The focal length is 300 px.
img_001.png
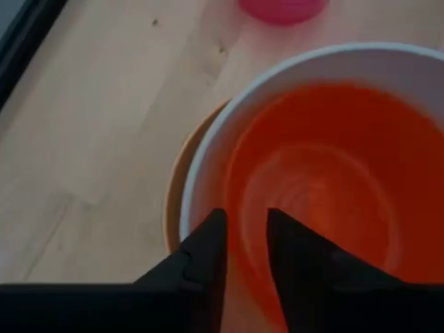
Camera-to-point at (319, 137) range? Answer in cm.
15.8
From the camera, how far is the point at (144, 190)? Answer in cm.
26.4
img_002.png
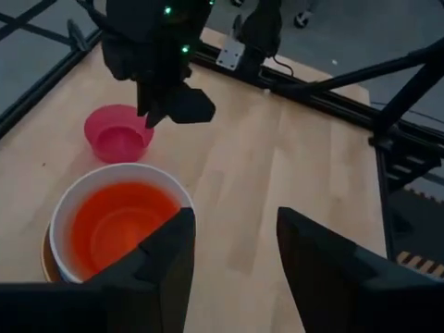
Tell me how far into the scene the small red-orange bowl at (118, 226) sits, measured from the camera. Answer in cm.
35.8
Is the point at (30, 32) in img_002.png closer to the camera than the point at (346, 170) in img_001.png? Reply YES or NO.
NO
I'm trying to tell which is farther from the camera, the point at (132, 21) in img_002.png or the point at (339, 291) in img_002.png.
point at (132, 21) in img_002.png
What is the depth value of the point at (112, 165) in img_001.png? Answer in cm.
26.8
